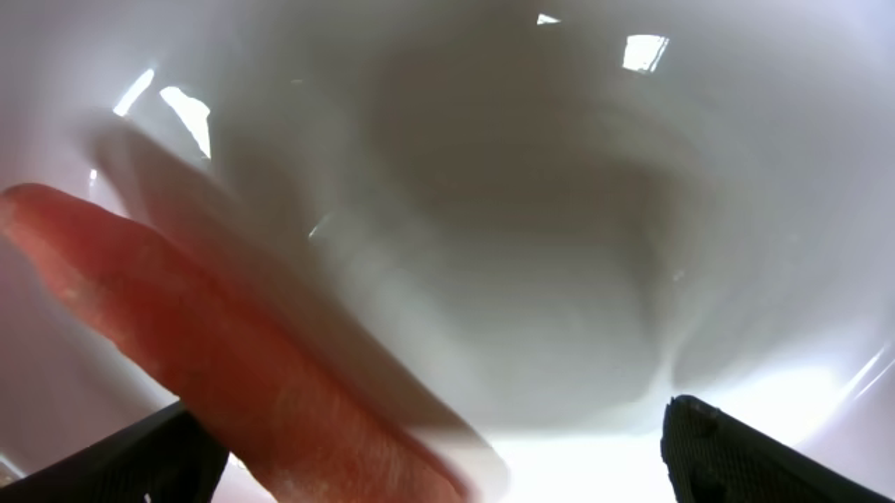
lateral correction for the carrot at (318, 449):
left
